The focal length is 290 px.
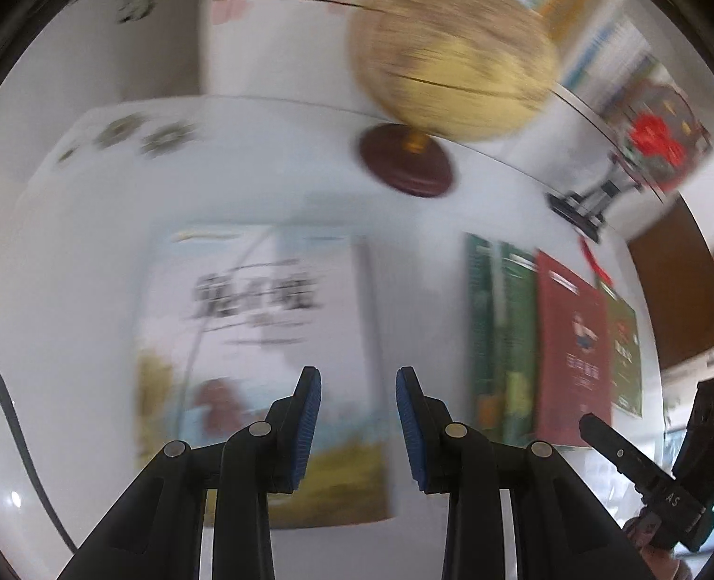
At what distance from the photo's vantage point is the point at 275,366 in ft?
0.589

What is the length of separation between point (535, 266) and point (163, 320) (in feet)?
1.225

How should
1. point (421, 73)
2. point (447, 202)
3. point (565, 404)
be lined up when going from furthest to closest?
point (447, 202) > point (565, 404) > point (421, 73)

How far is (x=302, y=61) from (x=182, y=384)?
408 mm

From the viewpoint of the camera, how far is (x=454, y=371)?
0.240 metres

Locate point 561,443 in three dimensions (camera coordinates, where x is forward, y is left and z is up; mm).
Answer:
(202, -202, -148)

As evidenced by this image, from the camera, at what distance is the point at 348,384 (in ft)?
0.611

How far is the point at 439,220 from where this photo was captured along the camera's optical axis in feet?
1.038

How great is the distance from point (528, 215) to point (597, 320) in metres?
0.192

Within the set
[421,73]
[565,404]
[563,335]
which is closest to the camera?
[421,73]

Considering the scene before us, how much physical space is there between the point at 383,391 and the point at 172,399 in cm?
15.6

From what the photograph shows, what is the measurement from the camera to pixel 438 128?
0.764ft

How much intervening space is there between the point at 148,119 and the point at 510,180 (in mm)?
589

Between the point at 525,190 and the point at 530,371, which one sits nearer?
the point at 530,371

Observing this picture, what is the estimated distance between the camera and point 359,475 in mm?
155

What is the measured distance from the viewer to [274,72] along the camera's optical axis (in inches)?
12.44

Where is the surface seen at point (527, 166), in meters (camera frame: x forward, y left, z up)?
(0.436, -0.316, 0.232)

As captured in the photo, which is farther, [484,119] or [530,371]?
[530,371]

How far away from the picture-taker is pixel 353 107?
1.234 ft

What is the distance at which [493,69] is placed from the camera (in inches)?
5.93

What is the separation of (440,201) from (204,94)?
396 mm

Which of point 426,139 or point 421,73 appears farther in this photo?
point 426,139

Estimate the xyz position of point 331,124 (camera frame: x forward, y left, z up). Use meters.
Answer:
(0.352, 0.035, 0.230)
